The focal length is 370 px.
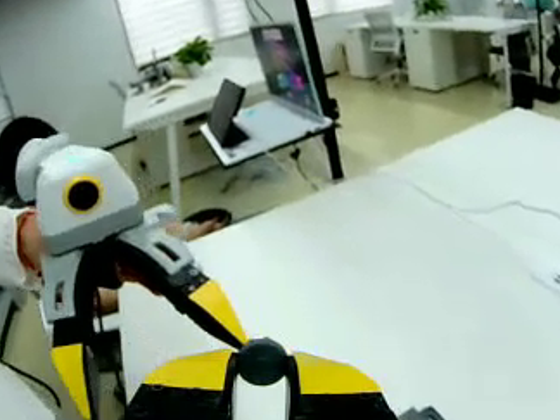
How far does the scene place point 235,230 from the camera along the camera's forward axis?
2.327 feet

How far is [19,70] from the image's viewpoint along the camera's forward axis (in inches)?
129.33

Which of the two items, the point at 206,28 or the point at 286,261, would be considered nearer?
the point at 286,261

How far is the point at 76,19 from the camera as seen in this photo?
11.069 ft

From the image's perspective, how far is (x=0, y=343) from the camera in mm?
1360

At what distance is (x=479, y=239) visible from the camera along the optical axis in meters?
0.538

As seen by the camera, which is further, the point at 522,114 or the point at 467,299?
the point at 522,114

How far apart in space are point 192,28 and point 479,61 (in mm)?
3495

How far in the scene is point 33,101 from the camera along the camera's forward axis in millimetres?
3500

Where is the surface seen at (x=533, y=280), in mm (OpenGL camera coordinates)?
(365, -109, -432)

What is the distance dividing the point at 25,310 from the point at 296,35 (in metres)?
1.988

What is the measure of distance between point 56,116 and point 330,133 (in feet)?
13.042

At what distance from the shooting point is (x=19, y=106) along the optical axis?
3441 mm

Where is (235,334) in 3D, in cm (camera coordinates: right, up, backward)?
(-2.5, -7.3, -20.5)

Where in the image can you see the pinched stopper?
(261, 360)

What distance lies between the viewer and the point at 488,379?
13.27 inches

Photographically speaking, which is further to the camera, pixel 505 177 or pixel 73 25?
pixel 73 25

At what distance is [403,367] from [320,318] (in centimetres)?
13.6
